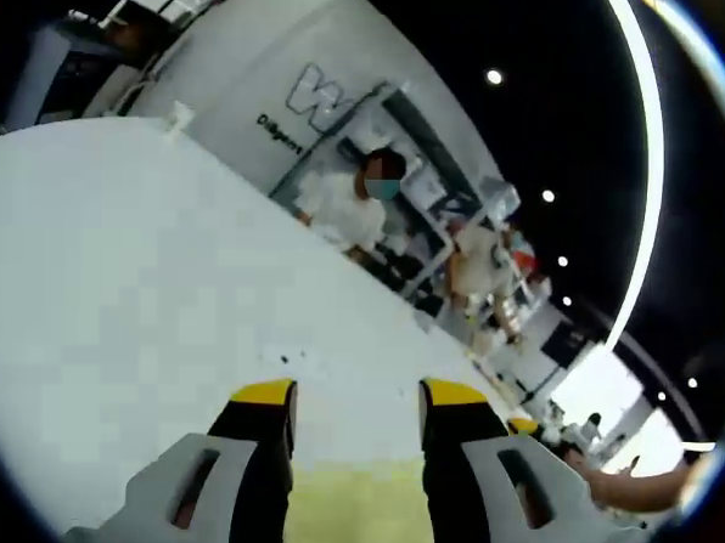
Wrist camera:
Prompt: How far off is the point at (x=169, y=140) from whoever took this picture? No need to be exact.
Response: Around 0.44 m.

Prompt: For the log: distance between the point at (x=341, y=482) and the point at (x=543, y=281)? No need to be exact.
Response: That's roughly 5.36 m.

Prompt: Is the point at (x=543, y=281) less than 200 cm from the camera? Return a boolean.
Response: false

